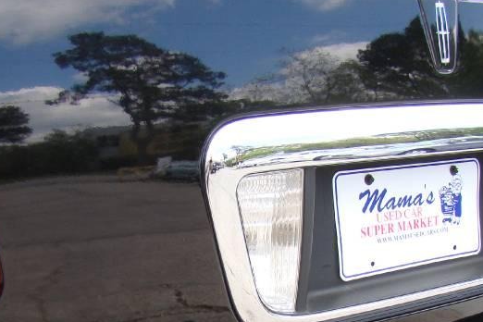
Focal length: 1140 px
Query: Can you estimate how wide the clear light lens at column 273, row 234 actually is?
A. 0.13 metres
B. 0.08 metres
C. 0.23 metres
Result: B. 0.08 metres
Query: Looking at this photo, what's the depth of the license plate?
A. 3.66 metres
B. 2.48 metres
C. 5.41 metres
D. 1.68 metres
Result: D. 1.68 metres
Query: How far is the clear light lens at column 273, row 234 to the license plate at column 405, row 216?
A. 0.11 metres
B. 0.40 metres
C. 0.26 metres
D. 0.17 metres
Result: C. 0.26 metres
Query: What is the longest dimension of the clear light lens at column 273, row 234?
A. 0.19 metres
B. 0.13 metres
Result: A. 0.19 metres
